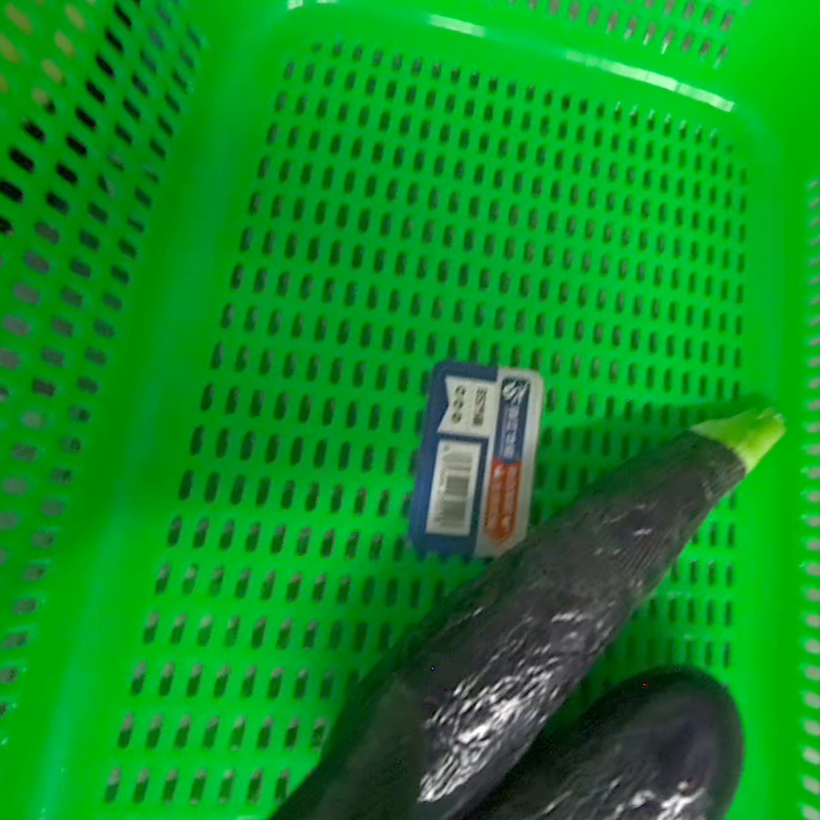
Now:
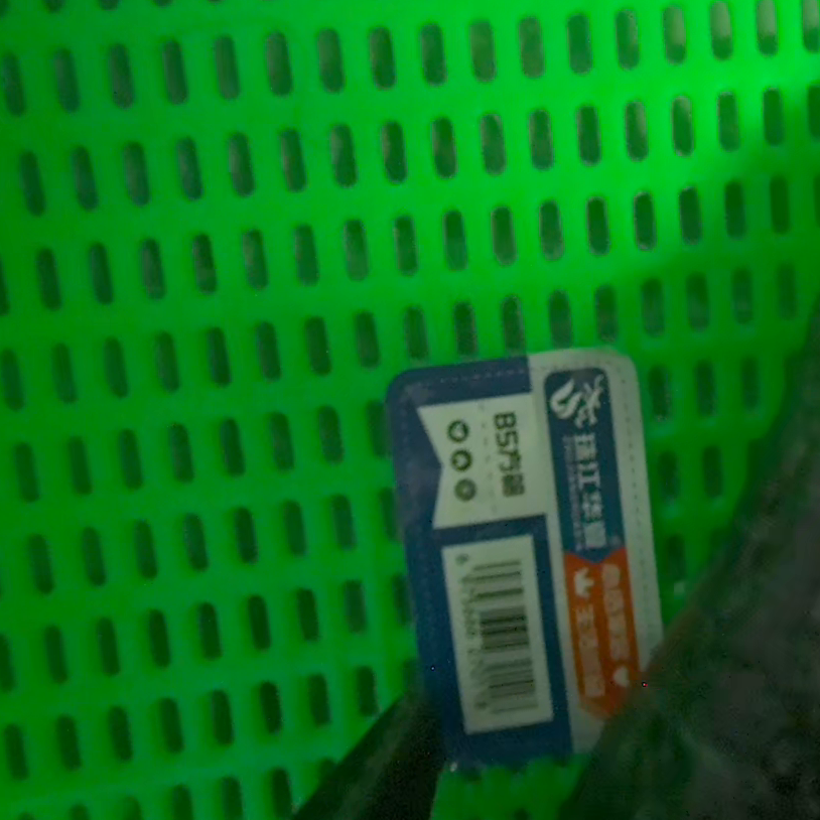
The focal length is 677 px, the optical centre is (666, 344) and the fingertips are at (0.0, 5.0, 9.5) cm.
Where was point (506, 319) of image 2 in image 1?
[492, 351]
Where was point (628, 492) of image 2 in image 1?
[527, 437]
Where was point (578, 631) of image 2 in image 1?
[491, 493]
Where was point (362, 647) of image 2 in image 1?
[388, 480]
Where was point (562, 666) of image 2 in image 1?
[479, 509]
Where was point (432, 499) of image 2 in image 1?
[440, 417]
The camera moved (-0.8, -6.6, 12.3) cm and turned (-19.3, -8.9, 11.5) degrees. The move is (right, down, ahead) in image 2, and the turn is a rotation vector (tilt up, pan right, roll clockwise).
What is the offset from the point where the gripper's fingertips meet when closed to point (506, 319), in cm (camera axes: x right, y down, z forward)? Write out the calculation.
In image 1: (492, 351)
Lens distortion: small
With the camera's turn undone = (492, 351) rotated by (19.3, 8.9, -11.5) degrees = (577, 145)
Parallax in y = 145 - 319 = -174 px
Pixels from centre = 145 - 344 = -199 px
Depth = (focal length * move down - pixels from centre * move ahead) / parallax = (677 * (-6.6) - (-199) * 12.3) / (-174) = (-4468.2 - (-2447.7)) / (-174) = -2020.5 / (-174) = 11.6 cm
Right of the camera = (x - centre x) * depth / focal length = (506 - 666) * 11.6 / 677 = -2.7 cm
Down from the camera = (y - centre y) * depth / focal length = (319 - 344) * 11.6 / 677 = -0.4 cm
Offset = (right, down, depth) - fingertips = (-2.7, -0.4, 11.6) - (0.0, 5.0, 9.5) = (-2.7, -5.4, 2.1) cm
Between the fingers? no
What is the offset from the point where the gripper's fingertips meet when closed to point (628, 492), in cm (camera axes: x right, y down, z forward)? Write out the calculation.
In image 1: (527, 437)
Lens distortion: small
With the camera's turn undone = (527, 437) rotated by (19.3, 8.9, -11.5) degrees = (632, 223)
Parallax in y = 223 - 492 = -269 px
Pixels from centre = 223 - 344 = -121 px
Depth = (focal length * move down - pixels from centre * move ahead) / parallax = (677 * (-6.6) - (-121) * 12.3) / (-269) = (-4468.2 - (-1488.3)) / (-269) = -2979.9 / (-269) = 11.1 cm
Right of the camera = (x - centre x) * depth / focal length = (628 - 666) * 11.1 / 677 = -0.6 cm
Down from the camera = (y - centre y) * depth / focal length = (492 - 344) * 11.1 / 677 = 2.4 cm
Offset = (right, down, depth) - fingertips = (-0.6, 2.4, 11.1) - (0.0, 5.0, 9.5) = (-0.6, -2.6, 1.6) cm
Between the fingers? no
